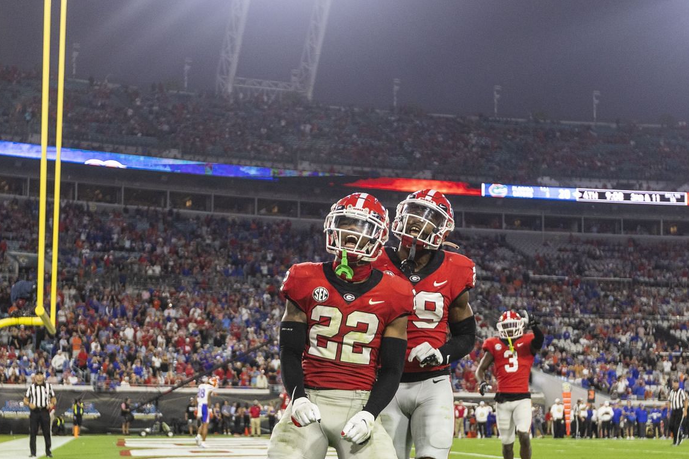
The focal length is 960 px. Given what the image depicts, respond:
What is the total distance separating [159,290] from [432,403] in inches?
1339

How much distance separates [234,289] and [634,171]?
23.0 m

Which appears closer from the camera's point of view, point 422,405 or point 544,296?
point 422,405

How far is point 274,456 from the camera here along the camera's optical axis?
13.5 ft

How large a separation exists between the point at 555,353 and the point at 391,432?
3517cm

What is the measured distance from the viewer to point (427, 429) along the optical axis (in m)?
4.83

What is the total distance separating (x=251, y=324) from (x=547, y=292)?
15.2 m

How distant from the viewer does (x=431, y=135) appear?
166 feet

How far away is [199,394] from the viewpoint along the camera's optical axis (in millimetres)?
21215

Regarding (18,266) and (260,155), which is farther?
(260,155)

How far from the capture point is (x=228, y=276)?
40.2 m

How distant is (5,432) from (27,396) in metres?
13.8

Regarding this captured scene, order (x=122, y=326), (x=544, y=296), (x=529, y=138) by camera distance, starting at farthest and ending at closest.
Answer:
(x=529, y=138), (x=544, y=296), (x=122, y=326)

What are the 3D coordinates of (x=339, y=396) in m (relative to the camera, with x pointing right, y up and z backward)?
(-0.02, -0.74, -4.23)

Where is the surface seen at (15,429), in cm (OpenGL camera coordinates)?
(-999, -607, -2829)

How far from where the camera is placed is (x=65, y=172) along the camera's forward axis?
41.6 m

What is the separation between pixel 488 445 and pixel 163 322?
15591 mm

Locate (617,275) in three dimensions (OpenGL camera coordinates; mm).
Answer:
(12942, -2218, -47029)

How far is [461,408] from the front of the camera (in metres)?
33.4

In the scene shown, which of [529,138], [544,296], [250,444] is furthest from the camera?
[529,138]

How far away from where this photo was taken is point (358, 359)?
14.0 ft

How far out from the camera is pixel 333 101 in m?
57.3
